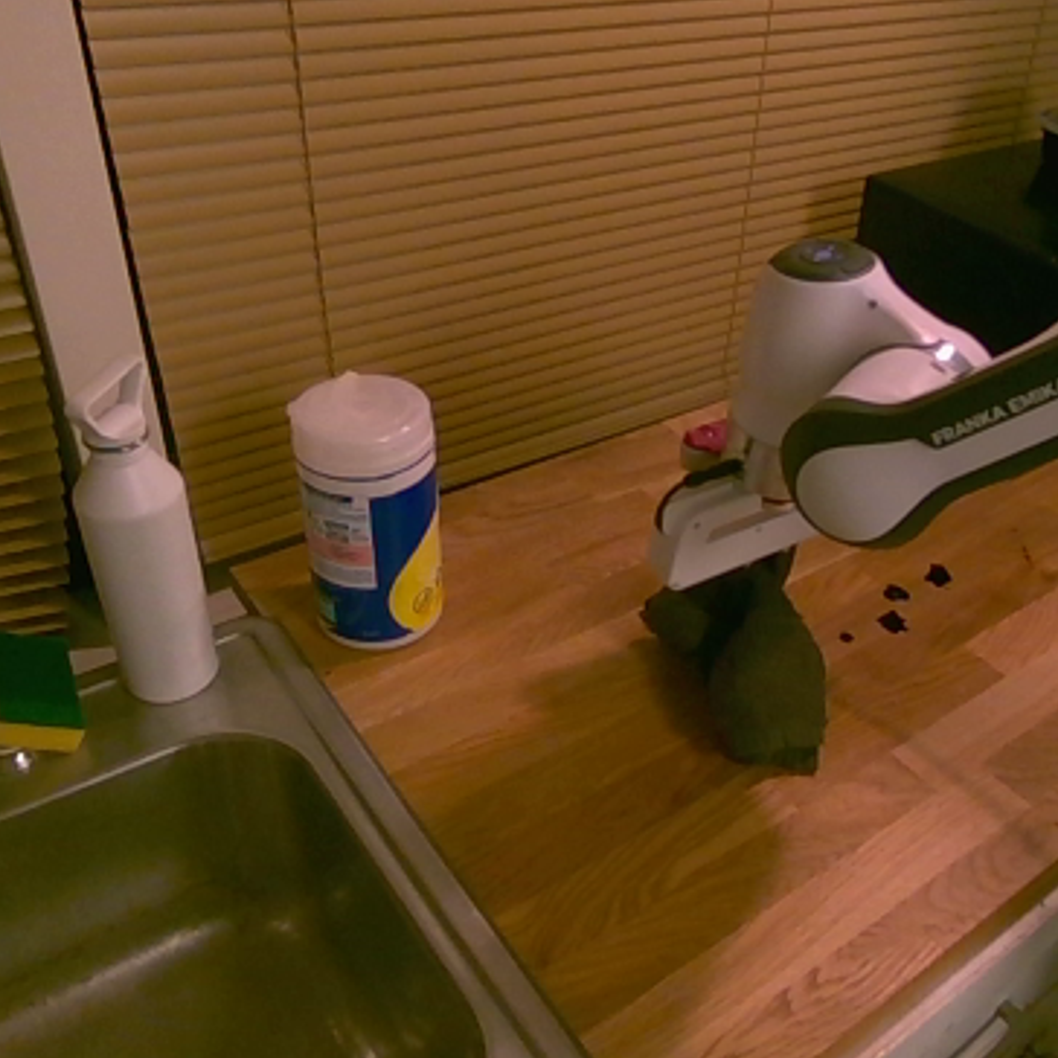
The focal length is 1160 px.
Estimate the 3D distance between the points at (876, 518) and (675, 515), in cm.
18.8
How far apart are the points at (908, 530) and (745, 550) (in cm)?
21.0
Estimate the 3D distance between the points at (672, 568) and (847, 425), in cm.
22.0
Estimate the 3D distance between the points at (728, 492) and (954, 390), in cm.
23.7
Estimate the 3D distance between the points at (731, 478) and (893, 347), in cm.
15.9
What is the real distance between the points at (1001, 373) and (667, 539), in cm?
30.1
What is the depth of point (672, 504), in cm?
81.5
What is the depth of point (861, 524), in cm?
68.3
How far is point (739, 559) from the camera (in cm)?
87.4
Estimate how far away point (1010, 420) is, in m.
0.623
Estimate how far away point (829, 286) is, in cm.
72.8
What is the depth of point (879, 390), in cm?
69.2
